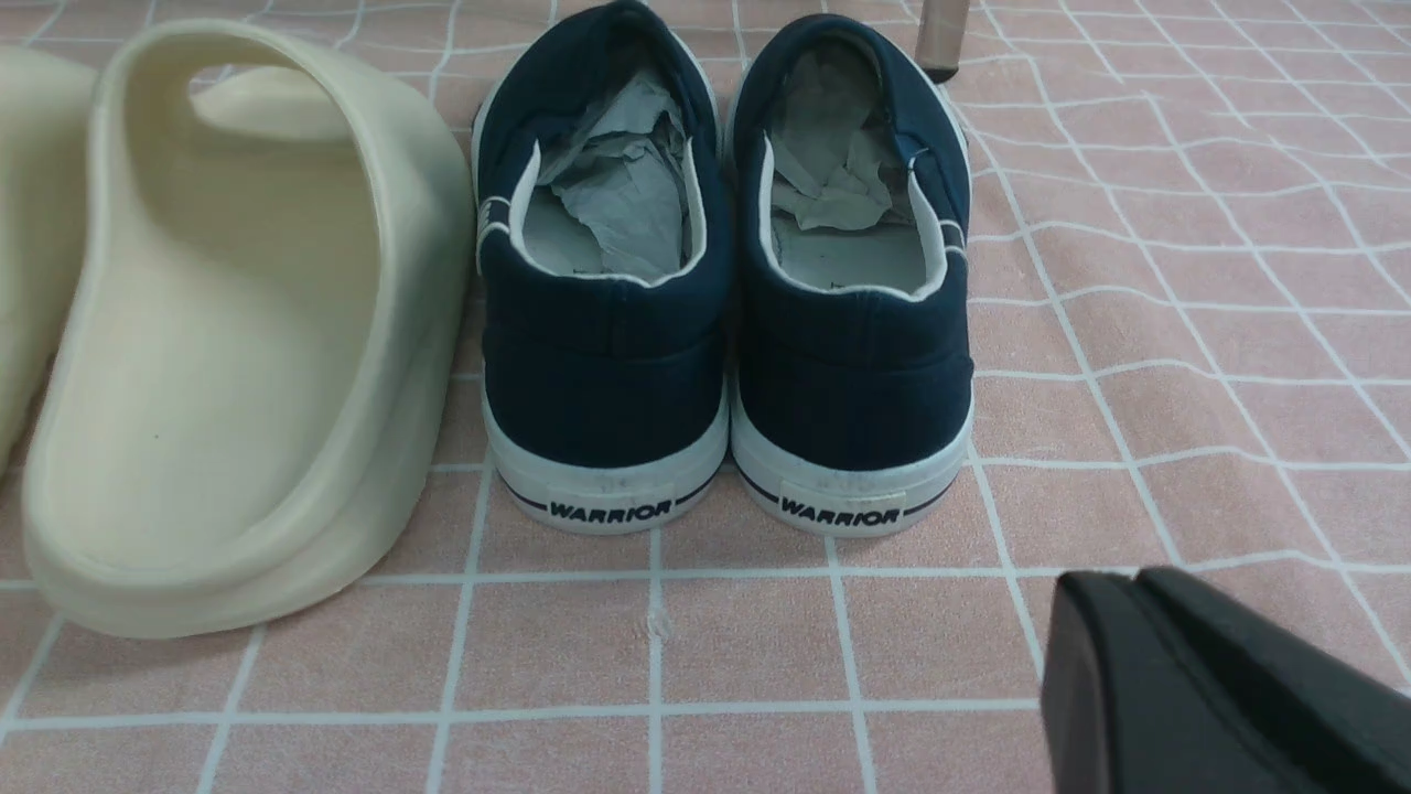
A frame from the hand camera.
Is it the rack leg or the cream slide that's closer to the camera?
the cream slide

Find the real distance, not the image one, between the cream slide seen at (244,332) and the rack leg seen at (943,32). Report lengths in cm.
35.7 centimeters

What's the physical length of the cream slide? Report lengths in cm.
16.6 centimeters

